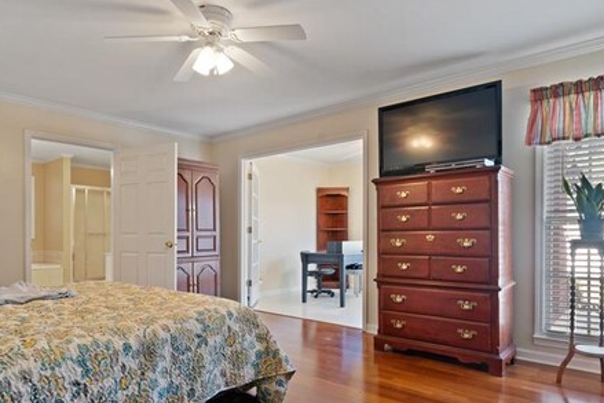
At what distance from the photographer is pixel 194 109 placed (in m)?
4.53

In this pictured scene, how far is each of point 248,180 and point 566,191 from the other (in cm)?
367

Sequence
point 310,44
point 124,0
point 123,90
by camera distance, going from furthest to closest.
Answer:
point 123,90 → point 310,44 → point 124,0

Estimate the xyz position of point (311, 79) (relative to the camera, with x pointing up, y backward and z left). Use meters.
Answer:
(1.10, -3.70, -0.07)

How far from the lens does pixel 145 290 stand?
8.89ft

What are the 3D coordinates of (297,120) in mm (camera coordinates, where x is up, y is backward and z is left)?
(967, -4883, 66)

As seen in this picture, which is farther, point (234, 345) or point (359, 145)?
point (359, 145)

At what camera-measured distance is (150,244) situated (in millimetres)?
4361

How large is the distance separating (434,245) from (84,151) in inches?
205

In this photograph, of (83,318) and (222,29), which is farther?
(222,29)

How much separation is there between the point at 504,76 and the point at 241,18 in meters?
2.23

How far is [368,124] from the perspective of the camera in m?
4.27

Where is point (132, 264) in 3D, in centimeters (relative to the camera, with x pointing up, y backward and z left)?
(-74, -451, 199)

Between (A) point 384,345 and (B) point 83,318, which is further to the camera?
(A) point 384,345

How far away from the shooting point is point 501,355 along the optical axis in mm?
2946

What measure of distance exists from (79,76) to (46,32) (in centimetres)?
80

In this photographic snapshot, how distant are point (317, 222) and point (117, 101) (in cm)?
447

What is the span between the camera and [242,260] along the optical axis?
5377mm

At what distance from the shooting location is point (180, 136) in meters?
5.50

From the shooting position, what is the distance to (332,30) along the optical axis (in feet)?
9.28

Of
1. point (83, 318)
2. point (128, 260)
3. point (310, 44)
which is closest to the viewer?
point (83, 318)

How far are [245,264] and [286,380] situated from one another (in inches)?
126

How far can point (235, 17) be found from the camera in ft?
8.54
